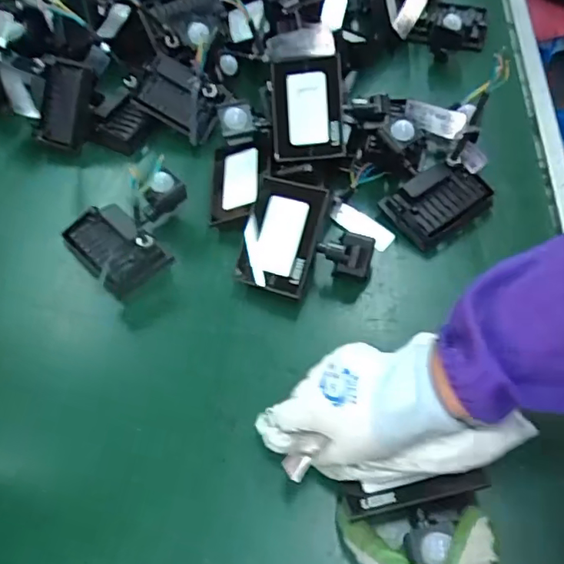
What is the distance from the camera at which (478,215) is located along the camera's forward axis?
1.978ft

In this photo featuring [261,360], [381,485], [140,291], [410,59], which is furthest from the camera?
[410,59]

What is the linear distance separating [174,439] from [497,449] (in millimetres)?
266

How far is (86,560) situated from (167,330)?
0.21 m

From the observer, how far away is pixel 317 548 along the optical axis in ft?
1.44

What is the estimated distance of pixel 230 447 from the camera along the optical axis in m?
0.48

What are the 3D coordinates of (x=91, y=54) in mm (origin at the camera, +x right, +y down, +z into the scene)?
(-246, -293, 709)

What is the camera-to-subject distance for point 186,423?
19.38 inches

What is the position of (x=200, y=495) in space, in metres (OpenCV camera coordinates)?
(-0.068, 0.177, 0.455)

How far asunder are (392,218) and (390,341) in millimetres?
145

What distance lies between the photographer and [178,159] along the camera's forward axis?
27.38 inches

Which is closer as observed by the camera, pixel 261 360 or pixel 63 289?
pixel 261 360

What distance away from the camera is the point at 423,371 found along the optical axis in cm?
38.9

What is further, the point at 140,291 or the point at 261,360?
the point at 140,291

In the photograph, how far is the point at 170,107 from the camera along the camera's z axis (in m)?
0.69

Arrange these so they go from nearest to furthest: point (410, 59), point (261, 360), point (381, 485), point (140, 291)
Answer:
1. point (381, 485)
2. point (261, 360)
3. point (140, 291)
4. point (410, 59)

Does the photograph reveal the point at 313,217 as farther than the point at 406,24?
No

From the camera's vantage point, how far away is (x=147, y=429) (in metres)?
0.49

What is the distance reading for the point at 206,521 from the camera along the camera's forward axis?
1.452ft

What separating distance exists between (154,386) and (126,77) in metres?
0.43

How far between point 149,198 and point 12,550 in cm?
34.6

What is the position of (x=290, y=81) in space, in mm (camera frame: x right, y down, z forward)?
(10, -218, 596)

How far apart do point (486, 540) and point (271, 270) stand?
299 millimetres
